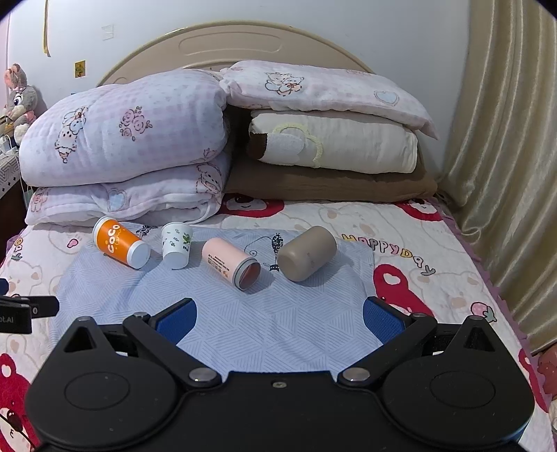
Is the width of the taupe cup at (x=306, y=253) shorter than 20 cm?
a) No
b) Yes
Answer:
b
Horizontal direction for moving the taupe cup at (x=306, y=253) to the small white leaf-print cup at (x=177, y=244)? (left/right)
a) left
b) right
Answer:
a
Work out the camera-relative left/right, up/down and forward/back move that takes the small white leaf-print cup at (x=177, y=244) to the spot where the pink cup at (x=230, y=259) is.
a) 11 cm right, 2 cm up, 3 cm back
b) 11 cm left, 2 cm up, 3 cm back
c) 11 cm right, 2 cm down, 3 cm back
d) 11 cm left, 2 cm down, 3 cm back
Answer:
c
